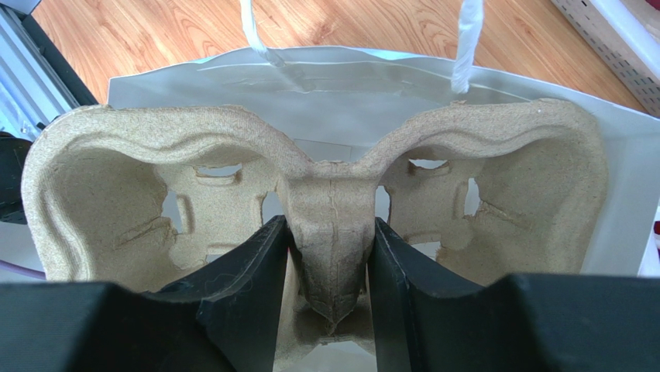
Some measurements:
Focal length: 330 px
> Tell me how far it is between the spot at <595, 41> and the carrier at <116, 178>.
Straight line: 40.6 cm.
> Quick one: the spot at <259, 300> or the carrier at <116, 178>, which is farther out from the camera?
The carrier at <116, 178> is further.
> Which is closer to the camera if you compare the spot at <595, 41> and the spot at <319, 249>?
The spot at <319, 249>, by the look of it.
